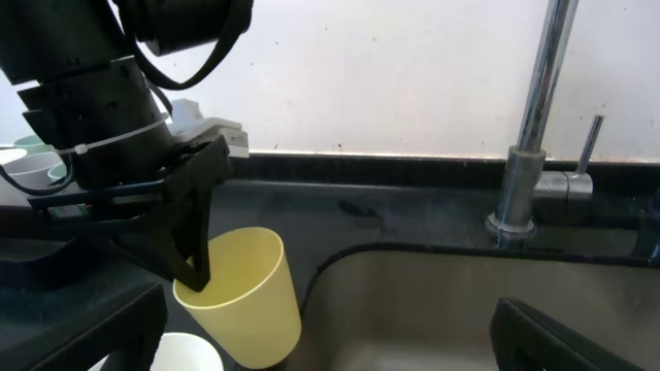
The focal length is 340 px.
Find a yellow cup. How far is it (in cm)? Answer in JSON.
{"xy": [243, 308], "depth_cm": 21.4}
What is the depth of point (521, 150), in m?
0.36
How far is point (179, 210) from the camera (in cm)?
20.6
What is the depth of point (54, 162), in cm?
44.5
